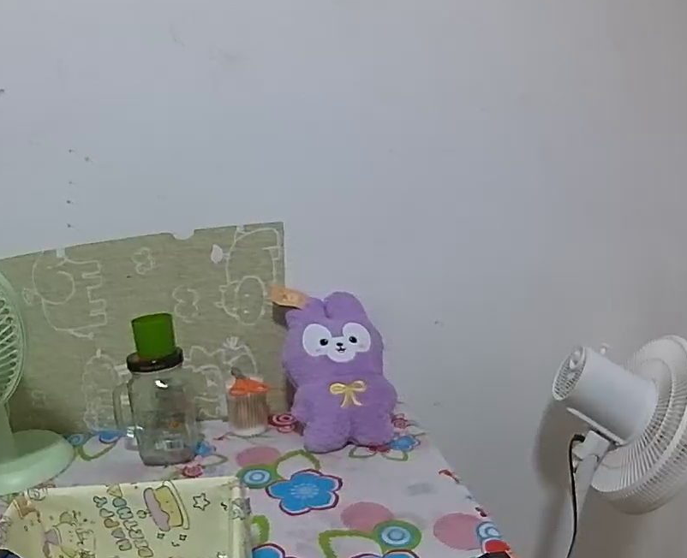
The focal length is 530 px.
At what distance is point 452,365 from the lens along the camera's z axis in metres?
0.835

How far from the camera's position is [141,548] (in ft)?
1.237

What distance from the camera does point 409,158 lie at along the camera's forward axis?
30.53 inches

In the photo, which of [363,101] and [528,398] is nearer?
[363,101]

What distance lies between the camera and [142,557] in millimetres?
377

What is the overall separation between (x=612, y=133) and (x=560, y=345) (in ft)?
1.312

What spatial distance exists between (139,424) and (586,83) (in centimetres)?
90.3

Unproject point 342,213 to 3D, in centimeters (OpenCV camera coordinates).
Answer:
(0.0, -9.5, 76.4)

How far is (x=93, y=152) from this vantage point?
0.673 metres

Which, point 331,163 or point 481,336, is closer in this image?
point 331,163

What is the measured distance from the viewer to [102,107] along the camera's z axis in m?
0.667

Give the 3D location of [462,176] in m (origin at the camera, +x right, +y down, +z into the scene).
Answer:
(0.186, -0.163, 0.797)

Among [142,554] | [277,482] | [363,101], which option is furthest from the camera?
[363,101]

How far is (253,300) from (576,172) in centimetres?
58.5

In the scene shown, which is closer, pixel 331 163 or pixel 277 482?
pixel 277 482

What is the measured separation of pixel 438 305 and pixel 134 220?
18.38 inches

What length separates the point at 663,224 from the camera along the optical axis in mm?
899

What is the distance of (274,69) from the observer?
2.347 ft

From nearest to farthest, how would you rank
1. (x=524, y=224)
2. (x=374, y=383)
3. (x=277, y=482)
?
(x=277, y=482), (x=374, y=383), (x=524, y=224)

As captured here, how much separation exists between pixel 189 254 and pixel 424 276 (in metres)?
0.348

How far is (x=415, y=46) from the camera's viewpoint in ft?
2.474

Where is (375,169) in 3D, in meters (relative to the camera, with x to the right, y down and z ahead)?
(0.050, -0.161, 0.766)

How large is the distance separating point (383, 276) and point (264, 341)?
201 mm
